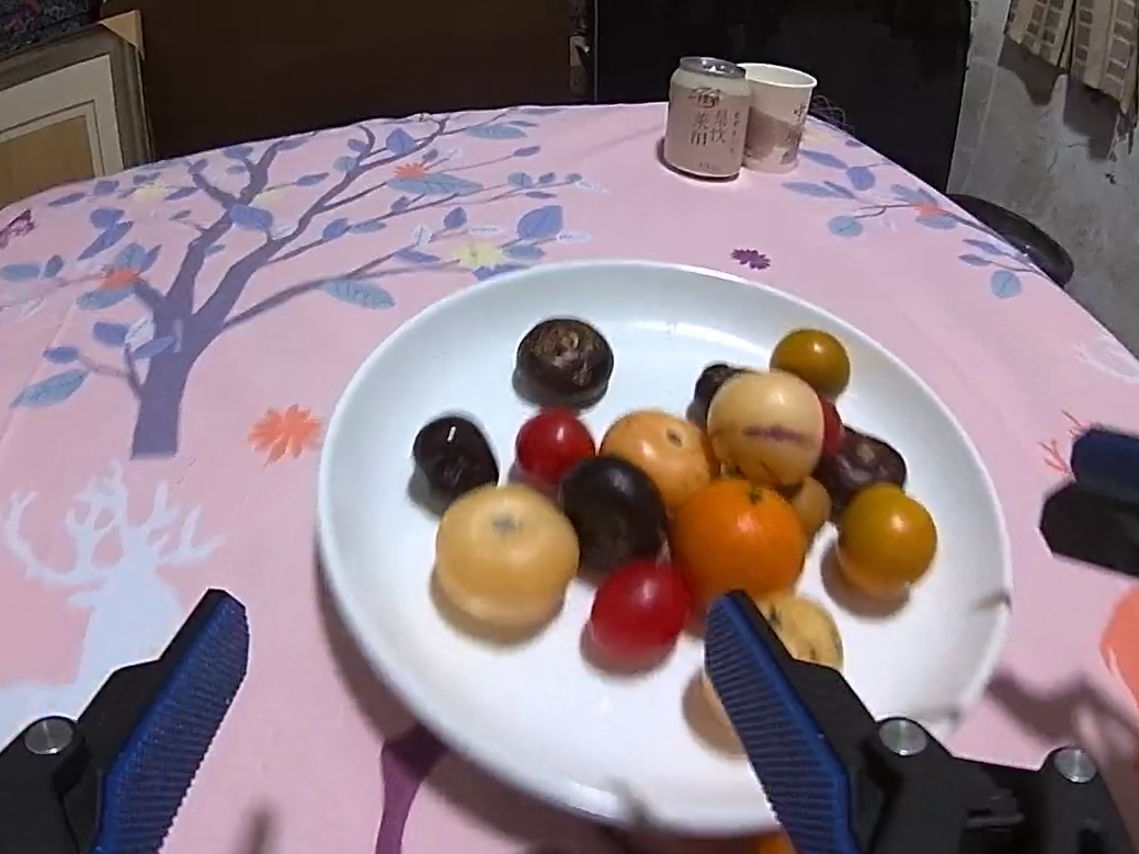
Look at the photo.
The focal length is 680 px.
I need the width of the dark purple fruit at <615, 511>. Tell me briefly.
Probably around 2.8 cm.
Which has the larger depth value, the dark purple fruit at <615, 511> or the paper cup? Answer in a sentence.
The more distant is the paper cup.
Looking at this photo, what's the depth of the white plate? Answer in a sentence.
The white plate sits about 17.5 cm away.
